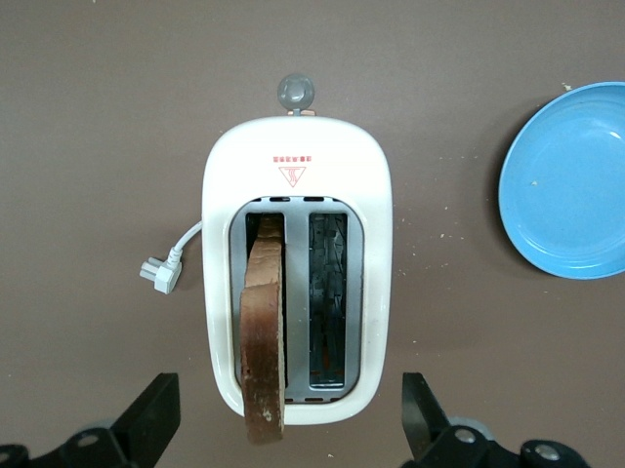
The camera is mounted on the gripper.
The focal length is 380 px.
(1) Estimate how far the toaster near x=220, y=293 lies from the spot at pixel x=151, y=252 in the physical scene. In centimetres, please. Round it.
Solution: 20 cm.
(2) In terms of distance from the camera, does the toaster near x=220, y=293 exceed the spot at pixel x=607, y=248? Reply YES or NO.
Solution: NO.
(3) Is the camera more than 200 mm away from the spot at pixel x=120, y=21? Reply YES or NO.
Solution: YES.
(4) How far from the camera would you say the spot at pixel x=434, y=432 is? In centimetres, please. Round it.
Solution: 11 cm.
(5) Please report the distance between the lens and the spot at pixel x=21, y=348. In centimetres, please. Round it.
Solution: 43 cm.
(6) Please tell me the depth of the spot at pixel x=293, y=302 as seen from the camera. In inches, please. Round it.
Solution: 10 in.
